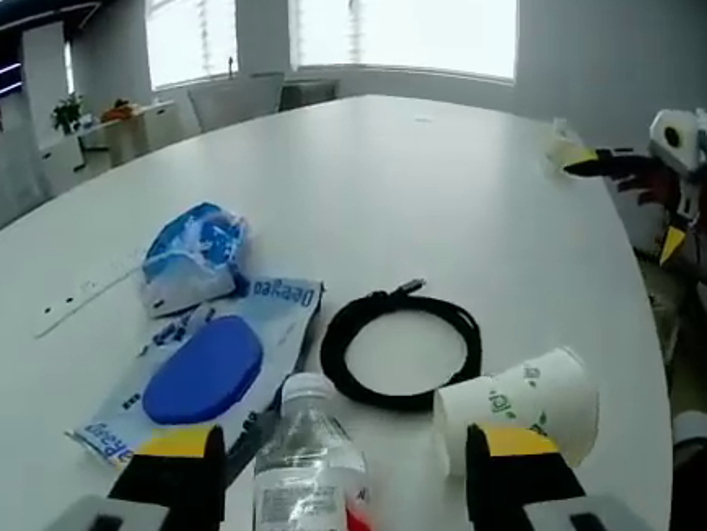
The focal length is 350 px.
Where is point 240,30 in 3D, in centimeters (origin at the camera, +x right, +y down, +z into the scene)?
(-104.8, -218.8, 253.0)

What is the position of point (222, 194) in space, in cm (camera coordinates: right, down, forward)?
(-22.2, -12.0, 54.6)

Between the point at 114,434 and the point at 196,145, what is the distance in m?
0.898

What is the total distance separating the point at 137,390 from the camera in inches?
8.19

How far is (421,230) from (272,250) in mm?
185

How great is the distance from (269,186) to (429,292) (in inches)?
14.14

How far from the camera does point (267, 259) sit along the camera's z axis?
37.8 centimetres

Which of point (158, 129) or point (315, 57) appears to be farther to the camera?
point (158, 129)

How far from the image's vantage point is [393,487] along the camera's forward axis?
17.4cm

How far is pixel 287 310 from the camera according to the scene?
275 mm

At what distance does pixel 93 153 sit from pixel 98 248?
15.776ft

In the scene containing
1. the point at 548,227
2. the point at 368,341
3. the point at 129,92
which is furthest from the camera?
the point at 129,92

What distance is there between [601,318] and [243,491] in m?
0.353

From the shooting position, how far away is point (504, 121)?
1.212 m

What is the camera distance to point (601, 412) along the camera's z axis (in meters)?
0.199

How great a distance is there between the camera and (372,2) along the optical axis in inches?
76.68

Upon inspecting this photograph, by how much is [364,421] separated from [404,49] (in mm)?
2462

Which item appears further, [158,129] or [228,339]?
[158,129]

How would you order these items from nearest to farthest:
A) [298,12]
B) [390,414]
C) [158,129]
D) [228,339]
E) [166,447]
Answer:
[166,447] → [390,414] → [228,339] → [298,12] → [158,129]

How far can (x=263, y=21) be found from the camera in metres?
2.378

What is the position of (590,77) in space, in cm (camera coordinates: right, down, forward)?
(141.3, -112.7, 146.3)

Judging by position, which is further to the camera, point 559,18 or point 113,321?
point 559,18

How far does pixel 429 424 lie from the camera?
211 mm
